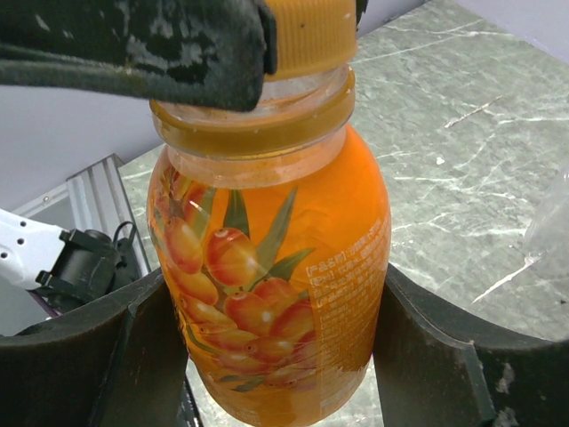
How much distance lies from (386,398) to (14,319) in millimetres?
631

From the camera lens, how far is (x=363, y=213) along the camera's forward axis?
0.269 ft

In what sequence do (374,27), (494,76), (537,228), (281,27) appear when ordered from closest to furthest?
1. (281,27)
2. (537,228)
3. (494,76)
4. (374,27)

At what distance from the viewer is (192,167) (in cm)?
7.3

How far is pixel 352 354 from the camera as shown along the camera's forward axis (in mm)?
102

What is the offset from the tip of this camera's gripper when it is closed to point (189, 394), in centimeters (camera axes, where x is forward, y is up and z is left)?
(30.6, -19.4, 11.0)

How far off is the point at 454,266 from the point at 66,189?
650 millimetres

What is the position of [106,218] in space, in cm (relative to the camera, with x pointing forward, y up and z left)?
(63.6, -0.8, 29.0)

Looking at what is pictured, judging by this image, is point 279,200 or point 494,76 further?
point 494,76

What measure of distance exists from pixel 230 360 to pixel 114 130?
0.679 meters

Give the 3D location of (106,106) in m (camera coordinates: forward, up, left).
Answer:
(0.643, 0.177, 0.294)

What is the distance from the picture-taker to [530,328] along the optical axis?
0.402 meters

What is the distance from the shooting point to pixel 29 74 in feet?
0.187

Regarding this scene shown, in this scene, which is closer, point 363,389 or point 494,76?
point 363,389

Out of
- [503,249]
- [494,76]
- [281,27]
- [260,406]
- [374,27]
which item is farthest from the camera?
[374,27]

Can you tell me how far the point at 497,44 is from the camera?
0.639 metres

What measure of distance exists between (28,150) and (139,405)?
67.9 centimetres

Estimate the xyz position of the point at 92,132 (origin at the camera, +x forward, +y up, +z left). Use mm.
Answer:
(665, 137, 328)

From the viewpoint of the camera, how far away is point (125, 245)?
58.3 centimetres

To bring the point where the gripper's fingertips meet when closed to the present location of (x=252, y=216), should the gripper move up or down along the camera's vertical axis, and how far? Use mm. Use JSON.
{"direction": "up", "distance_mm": 17}

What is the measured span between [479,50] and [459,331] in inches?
27.90

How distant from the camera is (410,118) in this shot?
0.597 meters

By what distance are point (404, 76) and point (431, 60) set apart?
0.060 m

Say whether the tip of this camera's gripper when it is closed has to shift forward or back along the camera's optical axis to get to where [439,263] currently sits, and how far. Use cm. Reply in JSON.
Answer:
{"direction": "forward", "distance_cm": 31.5}

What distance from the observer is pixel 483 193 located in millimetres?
500

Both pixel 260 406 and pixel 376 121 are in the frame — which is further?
pixel 376 121

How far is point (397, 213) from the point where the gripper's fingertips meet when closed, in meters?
0.397
